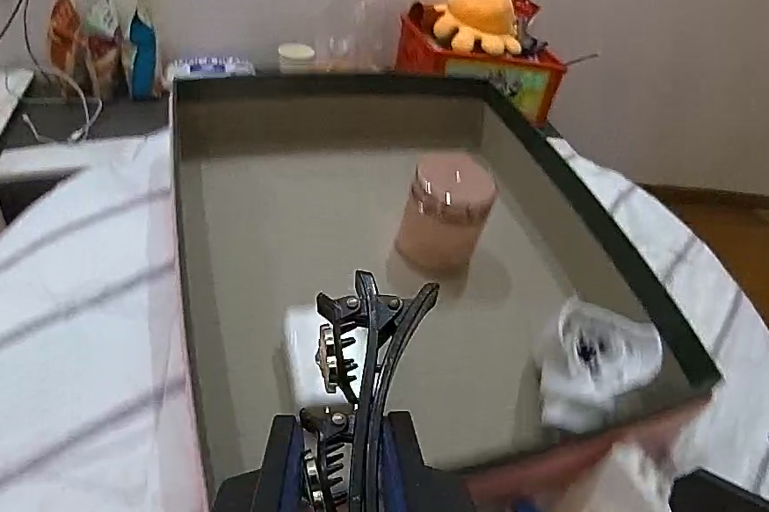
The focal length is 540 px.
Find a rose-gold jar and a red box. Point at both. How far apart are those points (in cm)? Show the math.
Rose-gold jar: at (453, 191), depth ≈ 27.6 cm
Red box: at (525, 80), depth ≈ 104.3 cm
Offset across the image ≈ 52.7 cm
Depth offset = 104.3 - 27.6 = 76.7 cm
Total distance = √(offset across the image² + depth offset²) = √(52.7² + 76.7²) = 93.1 cm
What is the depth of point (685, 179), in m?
1.722
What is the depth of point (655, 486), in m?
0.187
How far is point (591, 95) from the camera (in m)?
1.368
